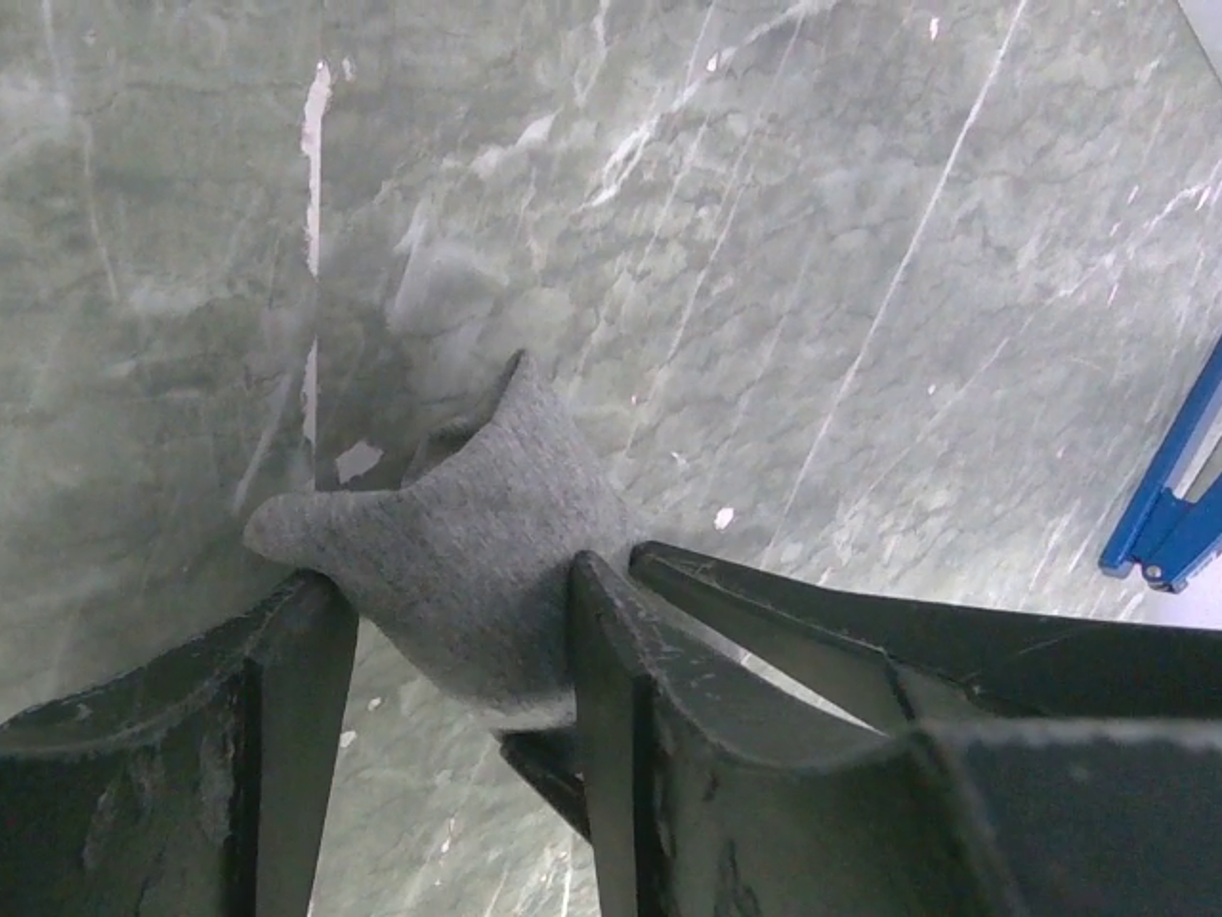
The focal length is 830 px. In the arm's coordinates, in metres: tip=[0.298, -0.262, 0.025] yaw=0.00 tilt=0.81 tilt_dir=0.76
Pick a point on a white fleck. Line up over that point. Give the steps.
White fleck: pixel (354, 463)
Spot straight below the gripper: (456, 560)
Offset right in the picture ≈ -0.012 m
Offset up in the picture ≈ 0.017 m
Picture right, in the arm's axes = (cos(yaw), sin(yaw)) = (cos(0.00), sin(0.00)) = (1.000, 0.000)
Picture up, in the arm's axes = (-sin(yaw), cos(yaw)) = (0.000, 1.000)
Move = offset right · picture right + offset up · picture up = -0.012 · (1.000, 0.000) + 0.017 · (0.000, 1.000) = (-0.012, 0.017) m
New position = tip + move = (0.298, -0.262) + (-0.012, 0.017) = (0.286, -0.245) m
Length of the move = √((-0.012)² + 0.017²) = 0.021 m
Already lined up (within 0.02 m)? 0.021 ≥ 0.02, so no
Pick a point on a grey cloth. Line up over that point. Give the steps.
Grey cloth: pixel (443, 553)
Spot straight below the gripper: (456, 560)
Offset right in the picture ≈ -0.011 m
Offset up in the picture ≈ 0.010 m
Picture right, in the arm's axes = (cos(yaw), sin(yaw)) = (cos(0.00), sin(0.00)) = (1.000, 0.000)
Picture up, in the arm's axes = (-sin(yaw), cos(yaw)) = (0.000, 1.000)
Move = offset right · picture right + offset up · picture up = -0.011 · (1.000, 0.000) + 0.010 · (0.000, 1.000) = (-0.011, 0.010) m
New position = tip + move = (0.298, -0.262) + (-0.011, 0.010) = (0.287, -0.252) m
Length of the move = √((-0.011)² + 0.010²) = 0.015 m
Already lined up (within 0.02 m)? 0.015 < 0.02, so yes
